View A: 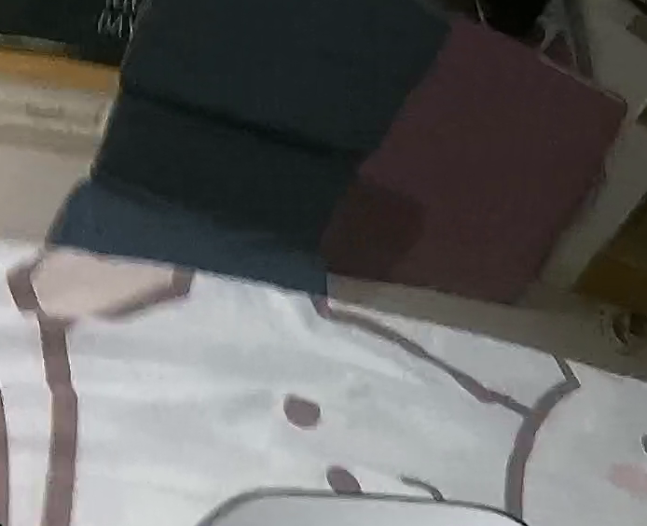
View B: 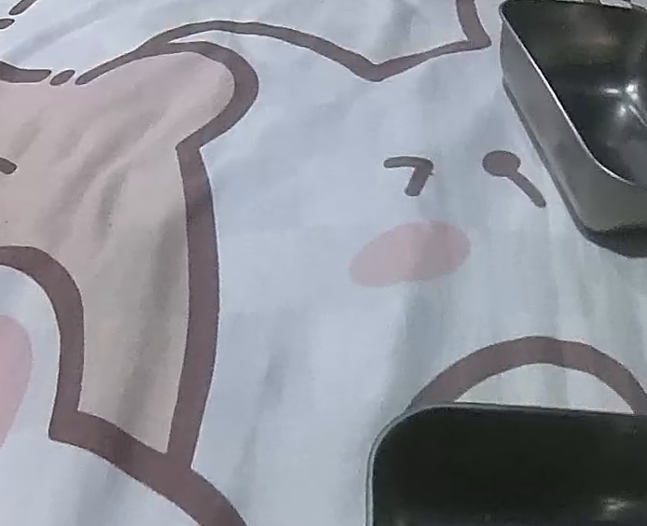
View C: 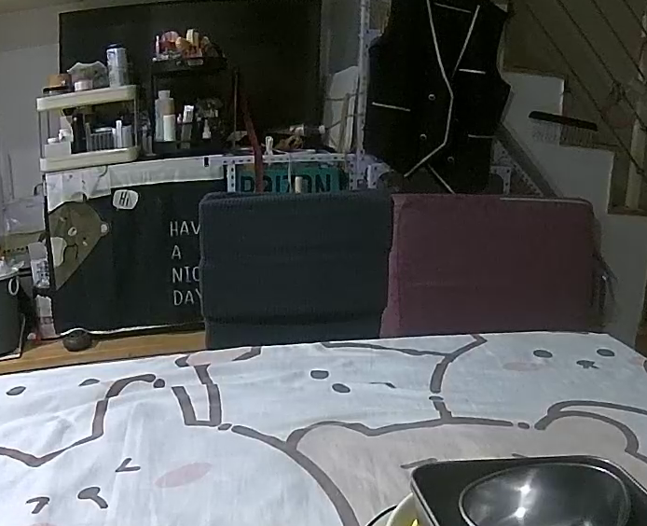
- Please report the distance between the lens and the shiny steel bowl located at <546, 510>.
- The estimated depth of the shiny steel bowl located at <546, 510> from the camera is 38.2 cm.
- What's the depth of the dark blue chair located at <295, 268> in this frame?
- The dark blue chair located at <295, 268> has a depth from the camera of 144.4 cm.
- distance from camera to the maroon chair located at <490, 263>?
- Seen from the camera, the maroon chair located at <490, 263> lies at a depth of 224.2 cm.
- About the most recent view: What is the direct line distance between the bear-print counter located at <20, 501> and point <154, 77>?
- The distance from the bear-print counter located at <20, 501> to point <154, 77> is 201.8 cm.
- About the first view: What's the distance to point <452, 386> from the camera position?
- The range from the camera to point <452, 386> is 41.4 cm.
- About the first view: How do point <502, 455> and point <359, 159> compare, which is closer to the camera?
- Of the two, point <502, 455> and point <359, 159>, the one nearest the camera is point <502, 455>.
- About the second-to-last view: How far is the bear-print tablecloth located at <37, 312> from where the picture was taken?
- The camera sees the bear-print tablecloth located at <37, 312> at a depth of 25.7 cm.
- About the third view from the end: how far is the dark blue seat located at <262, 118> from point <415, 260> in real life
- From point <415, 260> to the dark blue seat located at <262, 118> it is 108.4 cm.
